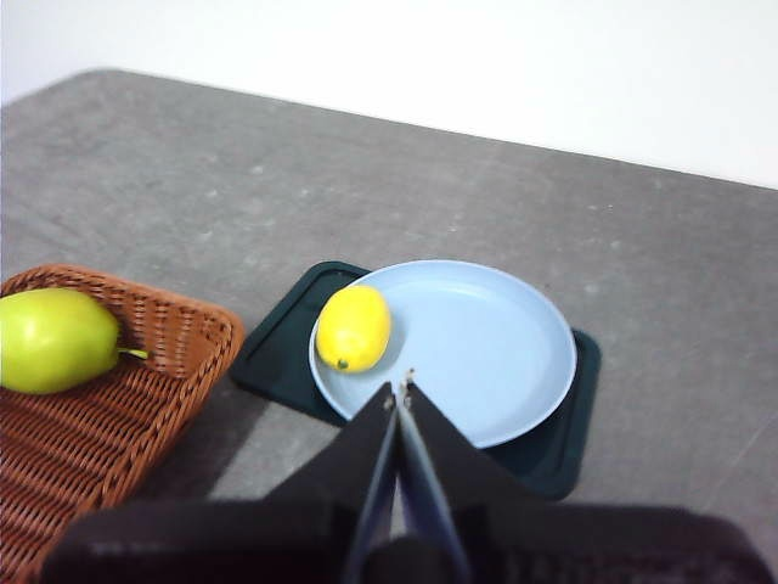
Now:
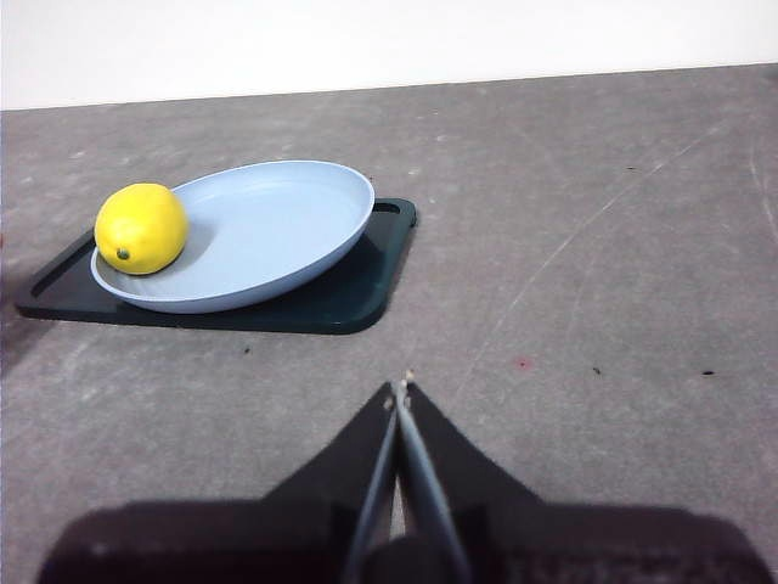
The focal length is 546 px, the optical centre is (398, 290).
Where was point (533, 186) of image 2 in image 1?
[717, 347]
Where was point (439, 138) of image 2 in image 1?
[614, 244]
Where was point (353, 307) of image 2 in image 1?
[548, 473]
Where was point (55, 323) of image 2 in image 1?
[267, 403]
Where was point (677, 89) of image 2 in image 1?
out of view
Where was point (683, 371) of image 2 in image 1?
out of view
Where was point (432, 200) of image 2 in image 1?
[612, 336]
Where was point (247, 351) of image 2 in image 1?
hidden
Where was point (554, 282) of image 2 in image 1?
[742, 493]
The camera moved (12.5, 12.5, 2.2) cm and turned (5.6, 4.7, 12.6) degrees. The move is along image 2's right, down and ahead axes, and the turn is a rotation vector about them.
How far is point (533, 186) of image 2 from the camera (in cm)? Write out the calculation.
Match in image 1: (717, 347)
Lens distortion: small
With the camera's turn undone = (717, 347) rotated by (-5.6, -4.7, -12.6) degrees = (672, 333)
Disparity in y = 333 - 186 = 147 px
Pixels from centre = 333 - 290 = 43 px
Depth = (focal length * move down - pixels from centre * move ahead) / disparity = (546 * 12.5 - 43 * 2.2) / 147 = (6825 - 94.6) / 147 = 6730.4 / 147 = 45.8 cm
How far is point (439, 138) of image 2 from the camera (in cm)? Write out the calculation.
Match in image 1: (614, 244)
Lens distortion: small
With the camera's turn undone = (614, 244) rotated by (-5.6, -4.7, -12.6) degrees = (554, 258)
Disparity in y = 258 - 138 = 120 px
Pixels from centre = 258 - 290 = -32 px
Depth = (focal length * move down - pixels from centre * move ahead) / disparity = (546 * 12.5 - (-32) * 2.2) / 120 = (6825 - (-70.4)) / 120 = 6895.4 / 120 = 57.5 cm
